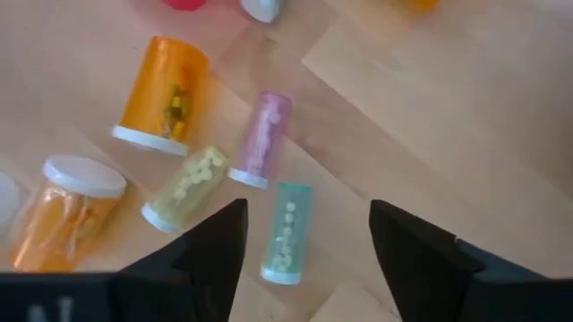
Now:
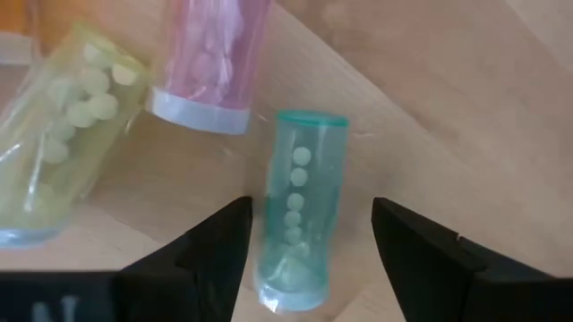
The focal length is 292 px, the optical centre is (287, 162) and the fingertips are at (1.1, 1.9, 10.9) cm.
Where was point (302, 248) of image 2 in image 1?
[287, 258]
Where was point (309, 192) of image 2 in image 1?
[294, 227]
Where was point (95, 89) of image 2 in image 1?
[204, 167]
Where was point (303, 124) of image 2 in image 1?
[291, 188]
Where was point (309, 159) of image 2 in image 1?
[294, 208]
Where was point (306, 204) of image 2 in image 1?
[292, 233]
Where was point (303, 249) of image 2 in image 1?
[288, 259]
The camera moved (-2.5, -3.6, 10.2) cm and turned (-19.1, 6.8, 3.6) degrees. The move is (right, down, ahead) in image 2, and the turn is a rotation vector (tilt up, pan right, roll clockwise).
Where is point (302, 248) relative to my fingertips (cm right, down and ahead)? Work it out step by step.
Same point in image 1: (287, 258)
Lens distortion: small
Without the rotation = (287, 258) rotated by (19.1, -6.8, -3.6) degrees = (256, 159)
Disparity in y = 159 - 248 = -89 px
Pixels from centre = 159 - 162 = -3 px
Depth = (focal length · move down - pixels from centre · move ahead) / disparity = (292 · (-3.6) - (-3) · 10.2) / (-89) = (-1051.2 - (-30.6)) / (-89) = -1020.6 / (-89) = 11.5 cm
Right of the camera = (x - centre x) · depth / focal length = (302 - 287) · 11.5 / 292 = 0.6 cm
Down from the camera = (y - centre y) · depth / focal length = (248 - 162) · 11.5 / 292 = 3.4 cm
Offset = (right, down, depth) - fingertips = (0.6, 3.4, 11.5) - (1.1, 1.9, 10.9) = (-0.5, 1.5, 0.6) cm
Would the fingertips close on that exact spot? maybe
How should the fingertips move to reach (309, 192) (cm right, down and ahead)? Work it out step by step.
Same point in image 1: (294, 227)
Lens distortion: small
Without the rotation = (294, 227) rotated by (19.1, -6.8, -3.6) degrees = (260, 129)
Disparity in y = 129 - 192 = -63 px
Pixels from centre = 129 - 162 = -33 px
Depth = (focal length · move down - pixels from centre · move ahead) / disparity = (292 · (-3.6) - (-33) · 10.2) / (-63) = (-1051.2 - (-336.6)) / (-63) = -714.6 / (-63) = 11.3 cm
Right of the camera = (x - centre x) · depth / focal length = (309 - 287) · 11.3 / 292 = 0.9 cm
Down from the camera = (y - centre y) · depth / focal length = (192 - 162) · 11.3 / 292 = 1.2 cm
Offset = (right, down, depth) - fingertips = (0.9, 1.2, 11.3) - (1.1, 1.9, 10.9) = (-0.2, -0.7, 0.4) cm
Would the fingertips close on that exact spot? maybe
